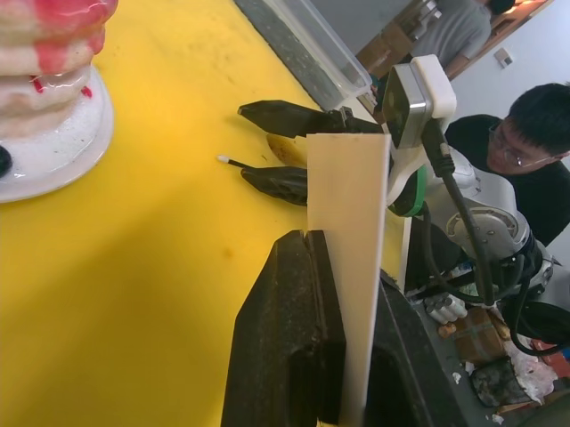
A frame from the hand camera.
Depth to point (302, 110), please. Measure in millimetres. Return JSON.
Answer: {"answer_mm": 264}
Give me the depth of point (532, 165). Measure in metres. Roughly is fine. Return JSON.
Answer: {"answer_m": 0.89}
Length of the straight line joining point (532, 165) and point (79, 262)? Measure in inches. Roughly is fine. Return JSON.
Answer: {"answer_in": 41}
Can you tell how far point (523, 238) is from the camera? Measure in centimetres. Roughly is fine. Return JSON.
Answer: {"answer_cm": 28}
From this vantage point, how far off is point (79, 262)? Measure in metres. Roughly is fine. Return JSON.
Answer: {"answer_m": 0.13}
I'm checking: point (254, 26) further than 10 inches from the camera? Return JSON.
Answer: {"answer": true}
